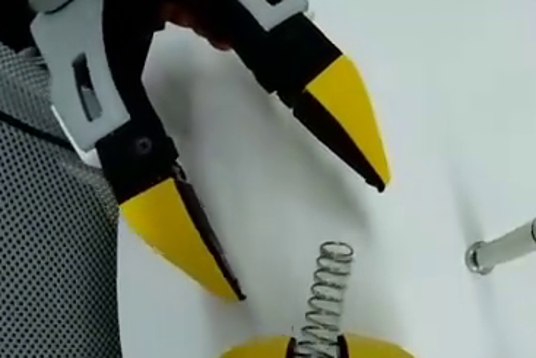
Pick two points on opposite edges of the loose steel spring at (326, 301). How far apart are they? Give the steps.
Actual size ≈ 1.6 cm
Endpoints: (309, 297), (343, 305)
Size in pixels = √((343 − 309)² + (305 − 297)²) = 35 px
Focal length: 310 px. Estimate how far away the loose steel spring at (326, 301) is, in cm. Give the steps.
Distance from the camera = focal length × actual size / size in pixels = 310 × 1.6 / 35 = 14.2 cm
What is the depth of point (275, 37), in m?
0.094
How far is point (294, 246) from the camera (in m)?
0.146
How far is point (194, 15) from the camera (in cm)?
10.7
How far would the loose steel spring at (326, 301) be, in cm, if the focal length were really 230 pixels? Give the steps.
Distance from the camera = focal length × actual size / size in pixels = 230 × 1.6 / 35 = 10.5 cm
